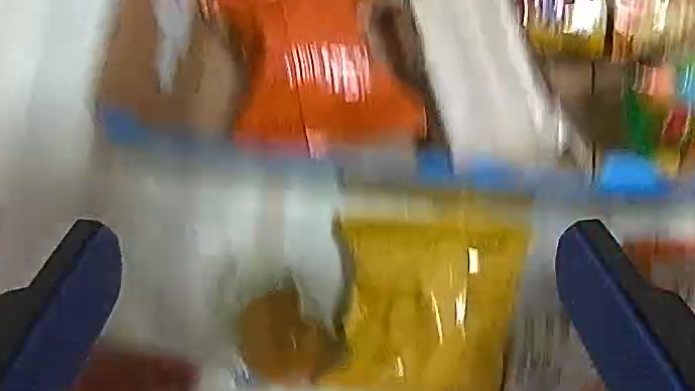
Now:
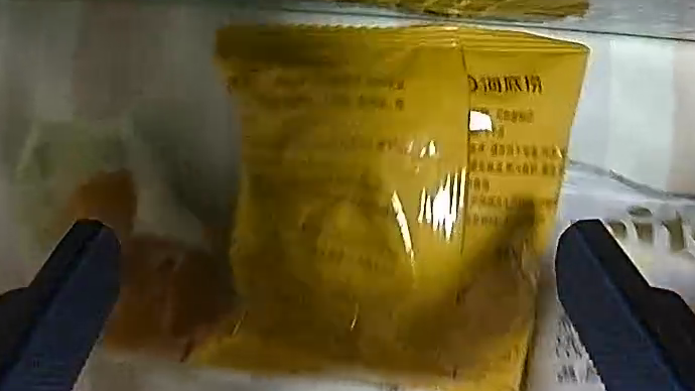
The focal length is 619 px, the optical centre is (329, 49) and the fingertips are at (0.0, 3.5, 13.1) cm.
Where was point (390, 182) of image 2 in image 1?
[431, 292]
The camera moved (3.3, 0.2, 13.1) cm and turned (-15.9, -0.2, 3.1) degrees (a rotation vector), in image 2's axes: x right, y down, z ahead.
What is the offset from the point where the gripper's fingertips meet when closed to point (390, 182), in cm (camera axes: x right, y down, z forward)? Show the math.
In image 1: (431, 292)
Lens distortion: too large to triangulate
Depth ≈ 12.4 cm
Right of the camera = (x - centre x) * depth / focal length = (390 - 329) * 12.4 / 619 = 1.2 cm
Down from the camera = (y - centre y) * depth / focal length = (182 - 49) * 12.4 / 619 = 2.7 cm
Offset = (right, down, depth) - fingertips = (1.2, 2.7, 12.4) - (0.0, 3.5, 13.1) = (1.2, -0.8, -0.7) cm
Would the fingertips close on that exact spot? yes
